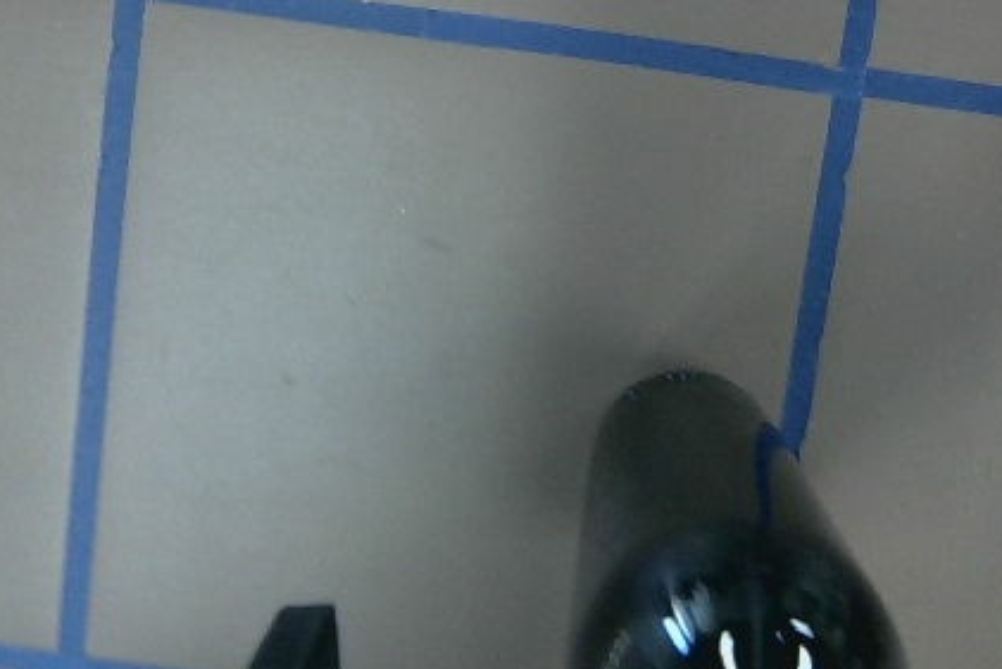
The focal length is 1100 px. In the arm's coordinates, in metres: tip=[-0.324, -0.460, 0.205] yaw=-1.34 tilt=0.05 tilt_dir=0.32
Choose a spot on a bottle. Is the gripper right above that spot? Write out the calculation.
Bottle: at (736, 658)
Going straight down, the gripper lands at: (627, 361)
Offset right in the image ≈ 0.015 m
Offset up in the image ≈ -0.026 m
Image right, in the arm's axes = (cos(yaw), sin(yaw)) = (cos(-1.34), sin(-1.34)) = (0.229, -0.973)
Image up, in the arm's axes = (-sin(yaw), cos(yaw)) = (0.973, 0.229)
Move = offset right * image right + offset up * image up = 0.015 * (0.229, -0.973) + (-0.026) * (0.973, 0.229) = (-0.022, -0.021) m
New position = tip + move = (-0.324, -0.460) + (-0.022, -0.021) = (-0.346, -0.481) m
Distance to move = sqrt((-0.022)^2 + (-0.021)^2) = 0.030 m
Lined up (within 0.02 m)? 0.030 >= 0.02, so no
